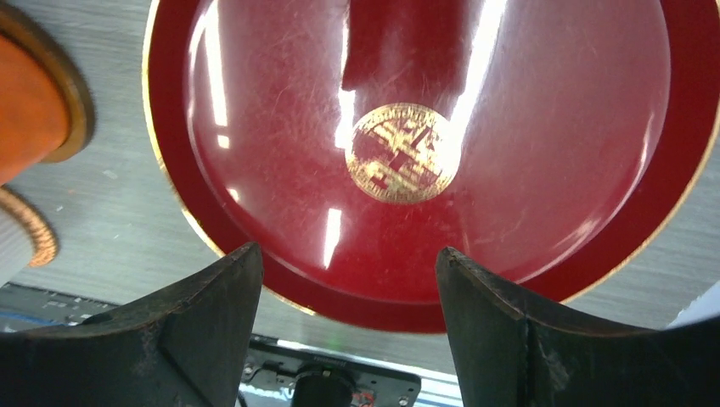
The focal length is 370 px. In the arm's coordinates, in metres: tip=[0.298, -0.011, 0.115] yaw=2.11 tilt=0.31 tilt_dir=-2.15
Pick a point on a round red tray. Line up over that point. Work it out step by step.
Round red tray: at (381, 131)
Spot straight below the gripper: (372, 149)
Gap right in the picture ≈ 0.005 m
Gap up in the picture ≈ 0.013 m
Picture right, in the arm's axes = (cos(yaw), sin(yaw)) = (cos(2.11), sin(2.11)) = (-0.513, 0.858)
Picture up, in the arm's axes = (-sin(yaw), cos(yaw)) = (-0.858, -0.513)
Move = gap right × picture right + gap up × picture up = 0.005 × (-0.513, 0.858) + 0.013 × (-0.858, -0.513) = (-0.014, -0.002) m
Target = tip + move = (0.298, -0.011) + (-0.014, -0.002) = (0.284, -0.013) m
Distance to move = √((-0.014)² + (-0.002)²) = 0.014 m
Lined up before moving (within 0.02 m)? 0.014 < 0.02, so yes
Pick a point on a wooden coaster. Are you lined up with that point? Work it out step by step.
Wooden coaster: at (19, 209)
Spot straight below the gripper: (372, 149)
Gap right in the picture ≈ -0.302 m
Gap up in the picture ≈ -0.077 m
Picture right, in the arm's axes = (cos(yaw), sin(yaw)) = (cos(2.11), sin(2.11)) = (-0.513, 0.858)
Picture up, in the arm's axes = (-sin(yaw), cos(yaw)) = (-0.858, -0.513)
Move = gap right × picture right + gap up × picture up = -0.302 × (-0.513, 0.858) + (-0.077) × (-0.858, -0.513) = (0.221, -0.220) m
Target = tip + move = (0.298, -0.011) + (0.221, -0.220) = (0.519, -0.231) m
Distance to move = √(0.221² + (-0.220)²) = 0.312 m
Lined up (within 0.02 m)? 0.312 ≥ 0.02, so no
